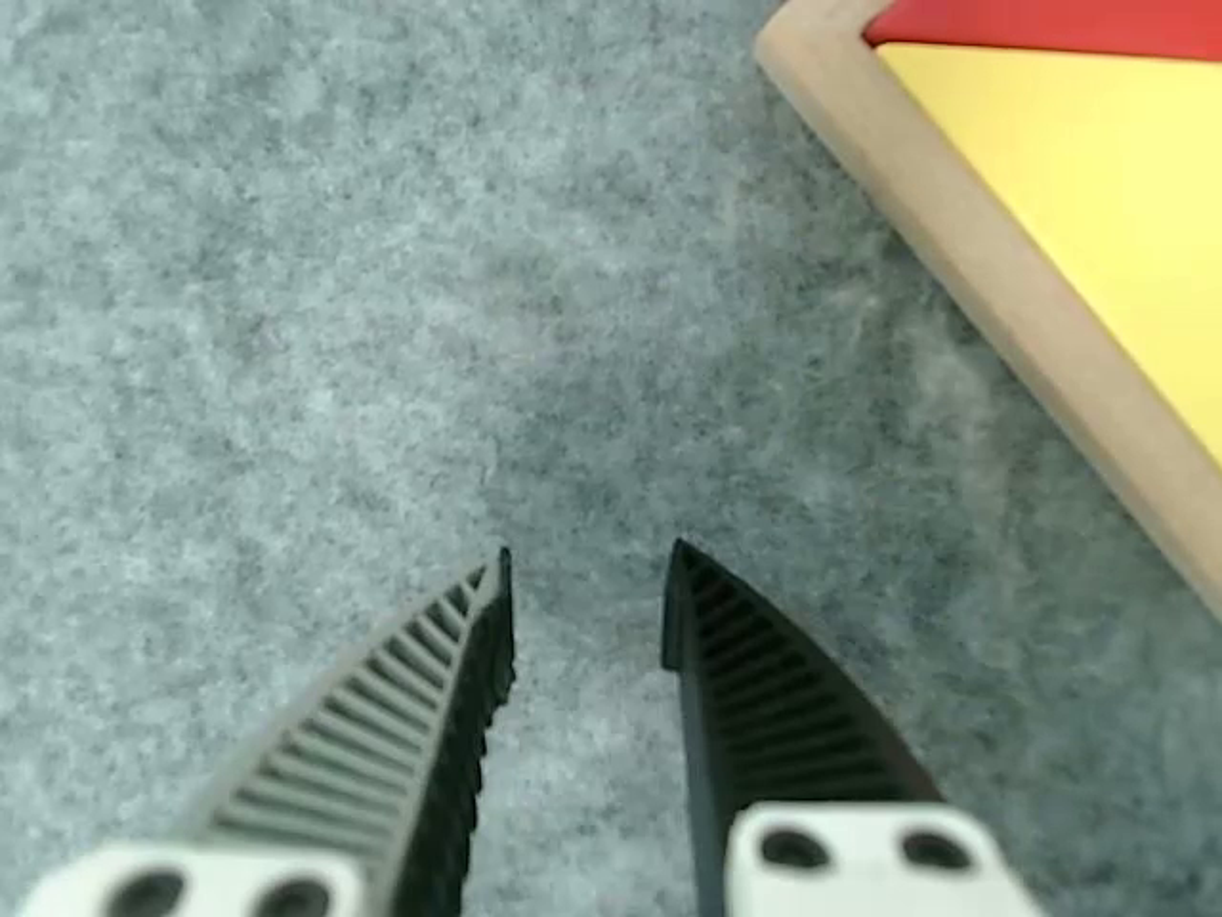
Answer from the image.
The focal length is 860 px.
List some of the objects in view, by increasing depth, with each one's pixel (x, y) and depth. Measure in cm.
yellow puzzle piece: [1112, 165]; 11.2 cm
wooden puzzle tray: [1054, 165]; 11.3 cm

